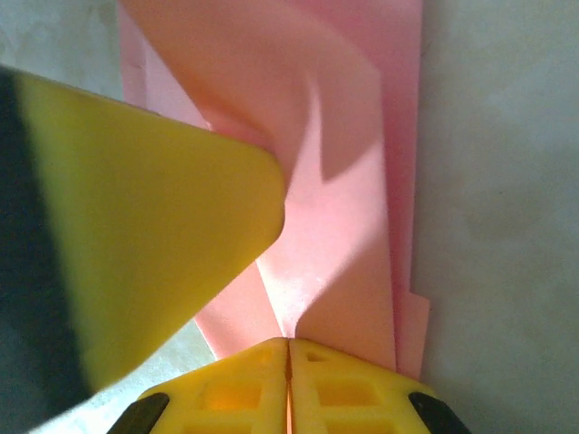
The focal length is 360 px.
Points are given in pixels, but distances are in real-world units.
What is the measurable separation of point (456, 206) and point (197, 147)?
0.05 meters

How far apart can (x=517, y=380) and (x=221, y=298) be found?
0.08m

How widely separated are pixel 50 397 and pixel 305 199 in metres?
0.06

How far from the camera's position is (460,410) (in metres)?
0.07

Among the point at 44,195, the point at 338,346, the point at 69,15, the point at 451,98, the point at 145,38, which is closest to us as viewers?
the point at 44,195

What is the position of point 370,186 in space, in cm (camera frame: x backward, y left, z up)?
(-7.3, -1.6, 0.6)

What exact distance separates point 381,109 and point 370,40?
0.01 meters

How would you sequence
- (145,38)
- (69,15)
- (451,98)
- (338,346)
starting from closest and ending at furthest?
(451,98), (338,346), (145,38), (69,15)

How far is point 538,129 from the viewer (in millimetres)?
56

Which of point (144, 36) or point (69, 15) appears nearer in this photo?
point (144, 36)

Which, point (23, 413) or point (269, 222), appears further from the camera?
point (269, 222)

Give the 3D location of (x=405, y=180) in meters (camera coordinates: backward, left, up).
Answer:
(-0.069, -0.022, 0.007)

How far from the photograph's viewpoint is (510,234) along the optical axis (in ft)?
0.20

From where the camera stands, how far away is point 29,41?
153 mm

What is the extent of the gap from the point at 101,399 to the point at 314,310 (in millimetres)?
147

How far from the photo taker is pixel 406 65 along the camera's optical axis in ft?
0.21

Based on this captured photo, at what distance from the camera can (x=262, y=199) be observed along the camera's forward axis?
0.202 ft

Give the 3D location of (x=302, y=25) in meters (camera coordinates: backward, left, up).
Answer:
(-0.075, -0.003, 0.040)

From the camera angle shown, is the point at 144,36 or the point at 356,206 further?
the point at 144,36

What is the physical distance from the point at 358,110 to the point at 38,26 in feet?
0.49

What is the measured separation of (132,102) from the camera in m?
0.12

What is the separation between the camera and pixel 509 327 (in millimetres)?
63

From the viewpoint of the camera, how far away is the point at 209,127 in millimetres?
98
